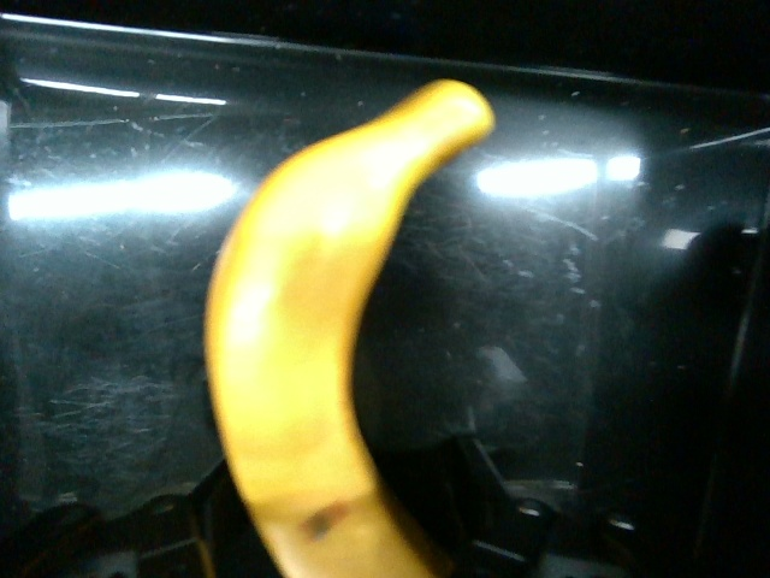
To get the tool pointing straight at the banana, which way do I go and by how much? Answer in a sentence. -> The end effector points straight at the banana after shifting 0.9 centimeters left and 7.6 centimeters up.
